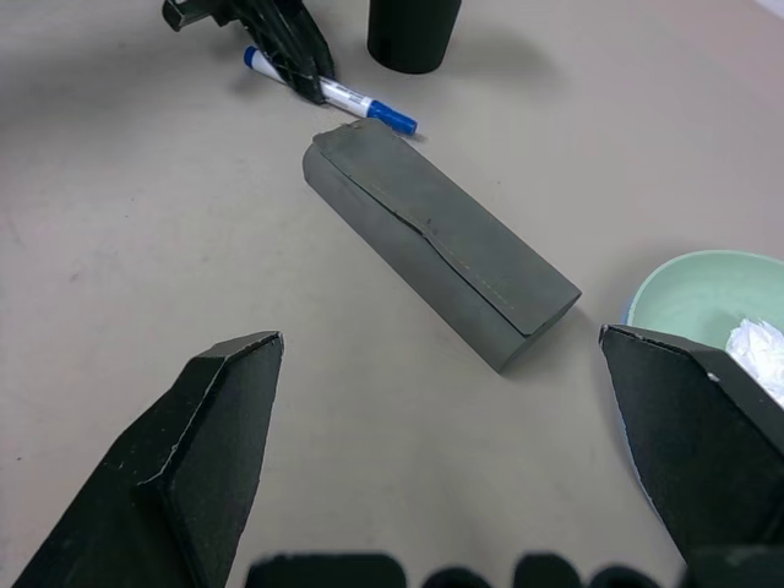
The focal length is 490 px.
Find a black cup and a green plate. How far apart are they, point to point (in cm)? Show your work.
Black cup: pixel (409, 31), depth: about 33.0 cm
Green plate: pixel (698, 297), depth: about 25.1 cm
Difference across the image: about 23.5 cm
Depth difference = 33.0 - 25.1 = 7.9 cm
Distance = sqrt(difference across the image^2 + depth difference^2) = sqrt(23.5^2 + 7.9^2) = 24.8 cm
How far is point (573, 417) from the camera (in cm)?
21.3
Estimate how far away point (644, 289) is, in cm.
23.1
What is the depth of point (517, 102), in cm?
35.3
